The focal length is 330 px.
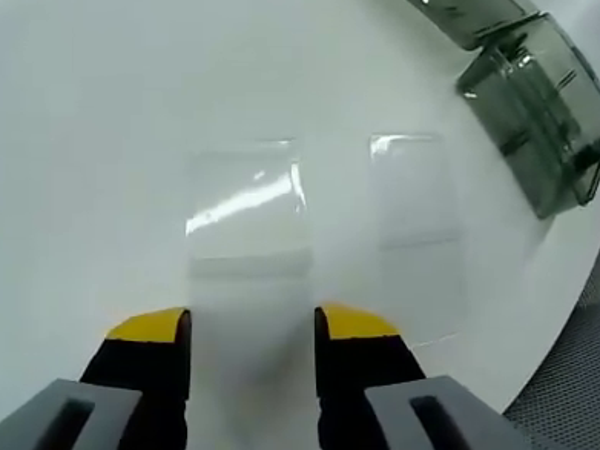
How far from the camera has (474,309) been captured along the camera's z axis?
0.153 m

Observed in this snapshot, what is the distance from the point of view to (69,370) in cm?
10.8

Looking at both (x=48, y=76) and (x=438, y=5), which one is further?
(x=438, y=5)

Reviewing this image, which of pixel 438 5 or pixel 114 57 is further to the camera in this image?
pixel 438 5

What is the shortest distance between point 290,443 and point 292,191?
0.118 metres

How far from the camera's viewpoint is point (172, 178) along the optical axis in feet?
0.447

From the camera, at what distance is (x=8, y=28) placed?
128 millimetres

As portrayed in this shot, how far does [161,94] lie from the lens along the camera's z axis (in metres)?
0.143

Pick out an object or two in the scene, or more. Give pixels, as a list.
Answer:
- clear sheets [243, 203]

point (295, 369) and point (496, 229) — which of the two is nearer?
point (295, 369)

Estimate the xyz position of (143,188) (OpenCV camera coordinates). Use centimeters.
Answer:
(-7.0, -1.5, 13.2)

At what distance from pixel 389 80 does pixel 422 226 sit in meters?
0.087

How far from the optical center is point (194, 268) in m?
0.131

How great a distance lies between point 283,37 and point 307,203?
0.330ft

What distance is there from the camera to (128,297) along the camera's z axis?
4.80 inches

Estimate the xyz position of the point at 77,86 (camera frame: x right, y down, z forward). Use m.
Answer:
(-0.121, -0.072, 0.134)

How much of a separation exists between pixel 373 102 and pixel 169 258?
132mm

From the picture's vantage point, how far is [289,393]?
0.128 m
